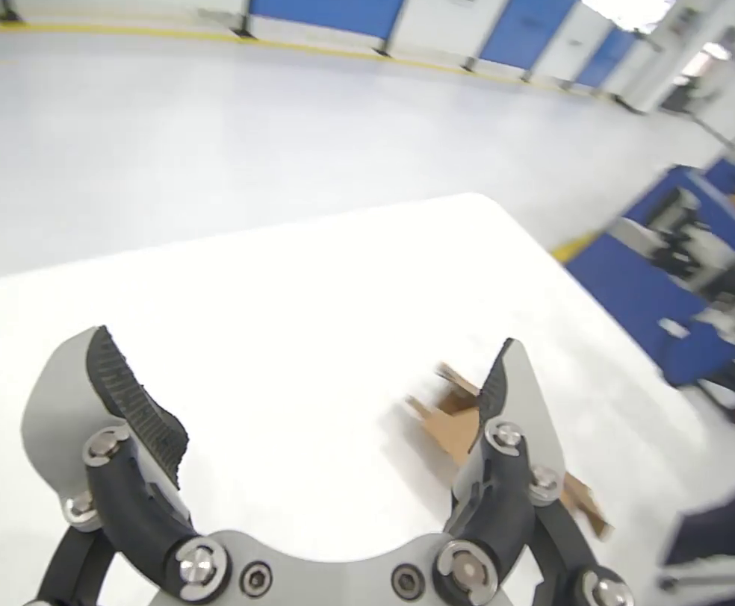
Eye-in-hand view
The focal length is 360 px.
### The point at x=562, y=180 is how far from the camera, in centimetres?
312.7 cm

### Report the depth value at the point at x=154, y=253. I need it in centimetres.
37.4 cm

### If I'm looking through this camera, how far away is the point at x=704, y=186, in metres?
1.184 m

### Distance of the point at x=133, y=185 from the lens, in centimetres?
126.9 cm

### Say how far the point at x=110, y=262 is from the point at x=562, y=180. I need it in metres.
3.478 m

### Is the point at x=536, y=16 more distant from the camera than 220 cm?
yep

